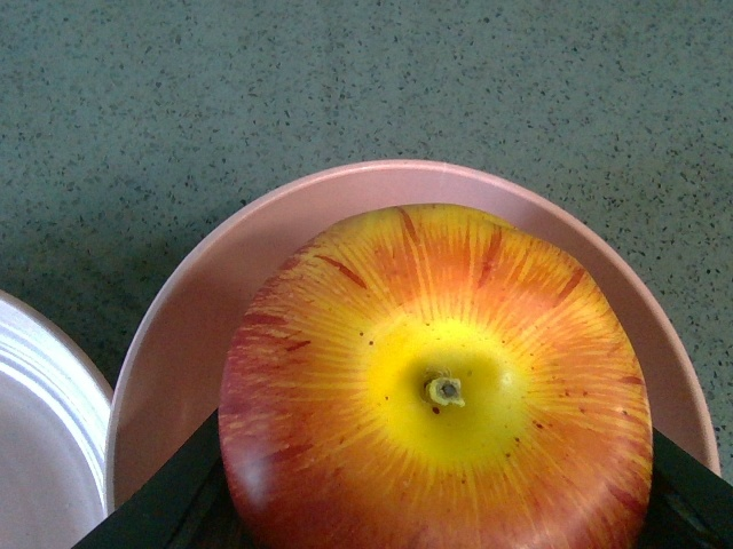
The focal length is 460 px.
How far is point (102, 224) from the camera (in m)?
0.165
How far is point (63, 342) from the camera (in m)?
0.123
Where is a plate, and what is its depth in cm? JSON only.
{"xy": [166, 394], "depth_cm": 10.3}
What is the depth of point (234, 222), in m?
0.107
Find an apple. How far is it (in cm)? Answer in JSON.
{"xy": [433, 388], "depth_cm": 6.2}
